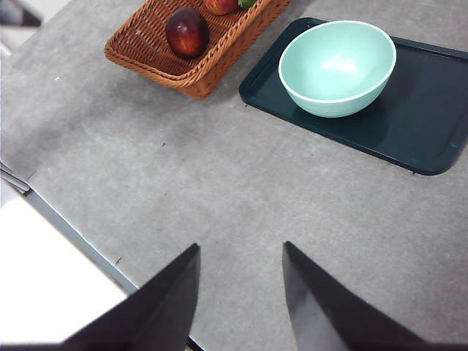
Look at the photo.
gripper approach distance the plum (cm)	39.4
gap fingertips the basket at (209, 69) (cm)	33.2
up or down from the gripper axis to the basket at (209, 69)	up
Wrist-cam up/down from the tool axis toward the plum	up
